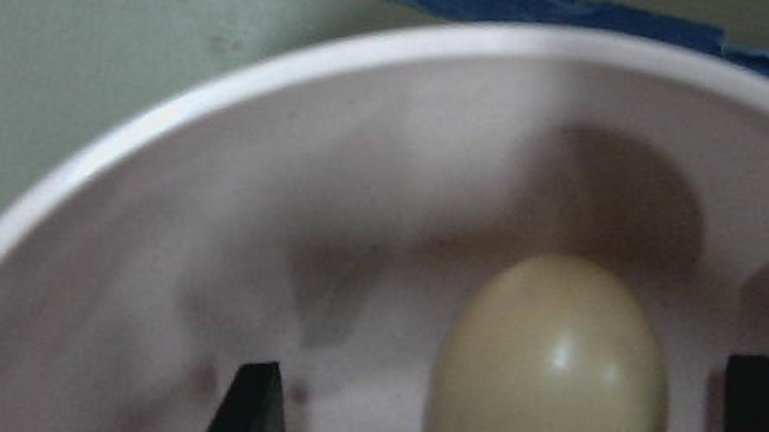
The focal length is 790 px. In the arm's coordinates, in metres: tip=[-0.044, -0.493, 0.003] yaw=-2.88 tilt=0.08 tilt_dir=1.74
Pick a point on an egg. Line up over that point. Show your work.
Egg: pixel (547, 390)
Spot straight below the gripper: (498, 387)
Offset right in the picture ≈ 0.007 m
Offset up in the picture ≈ 0.016 m
Picture right, in the arm's axes = (cos(yaw), sin(yaw)) = (cos(-2.88), sin(-2.88)) = (-0.966, -0.259)
Picture up, in the arm's axes = (-sin(yaw), cos(yaw)) = (0.259, -0.966)
Move = offset right · picture right + offset up · picture up = 0.007 · (-0.966, -0.259) + 0.016 · (0.259, -0.966) = (-0.003, -0.017) m
Goal = tip + move = (-0.044, -0.493) + (-0.003, -0.017) = (-0.047, -0.510) m
Distance to move = √((-0.003)² + (-0.017)²) = 0.017 m
Lined up to begin with (within 0.02 m)? 0.017 < 0.02, so yes
